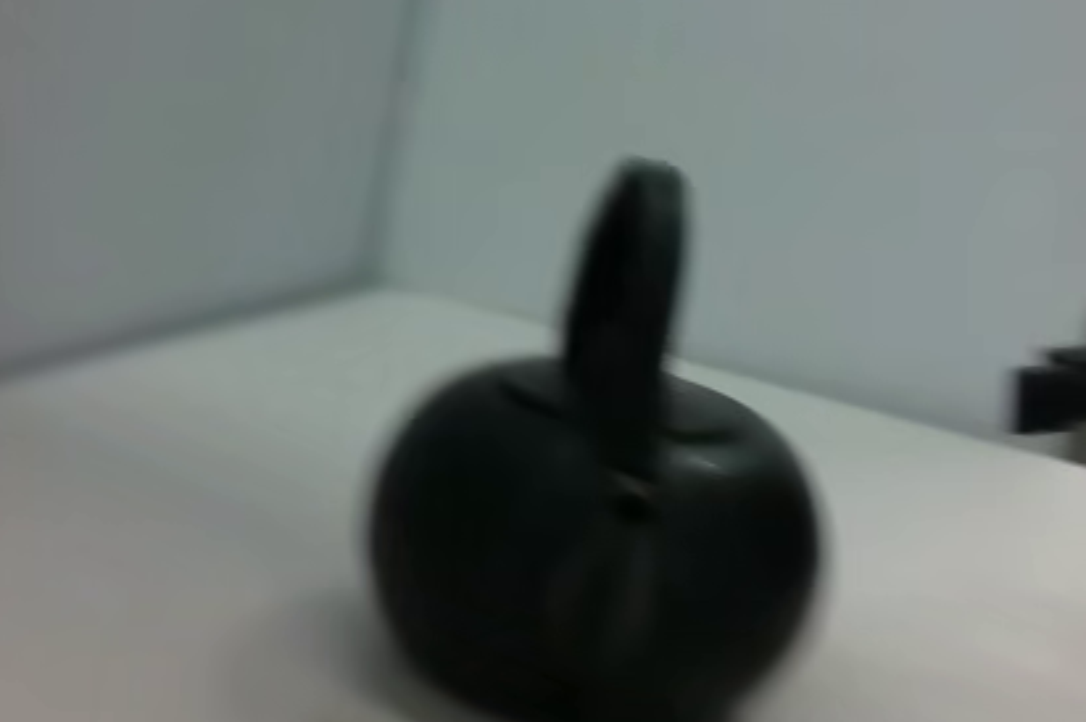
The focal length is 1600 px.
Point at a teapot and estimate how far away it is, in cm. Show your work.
Position in the image: (597, 533)
Opposite edges: (483, 367), (798, 631)
Apparent size = sqrt((798 - 483)**2 + (631 - 367)**2) = 411 px
Actual size ~ 10.7 cm
Depth = focal length * actual size / apparent size = 1600 * 10.7 / 411 = 41.7 cm
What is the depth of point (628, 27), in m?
0.889
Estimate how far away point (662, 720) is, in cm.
40.8
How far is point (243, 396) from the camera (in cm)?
67.8
